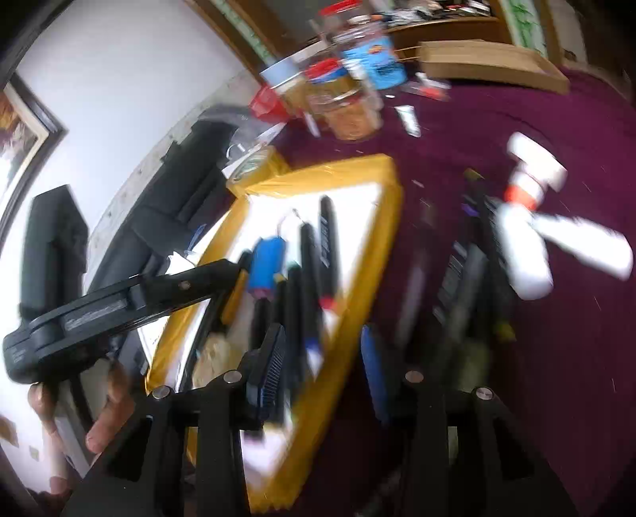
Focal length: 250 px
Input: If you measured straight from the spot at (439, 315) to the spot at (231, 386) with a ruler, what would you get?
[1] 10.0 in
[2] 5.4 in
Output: 2
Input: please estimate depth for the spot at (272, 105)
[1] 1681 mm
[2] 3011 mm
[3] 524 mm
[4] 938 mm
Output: 4
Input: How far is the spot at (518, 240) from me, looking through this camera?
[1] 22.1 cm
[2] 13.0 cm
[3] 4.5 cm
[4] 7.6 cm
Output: 2
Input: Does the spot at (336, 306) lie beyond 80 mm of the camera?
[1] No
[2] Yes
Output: 2
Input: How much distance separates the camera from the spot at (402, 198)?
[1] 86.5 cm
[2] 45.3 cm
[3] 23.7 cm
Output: 3
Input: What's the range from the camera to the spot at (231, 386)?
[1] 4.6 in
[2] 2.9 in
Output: 2
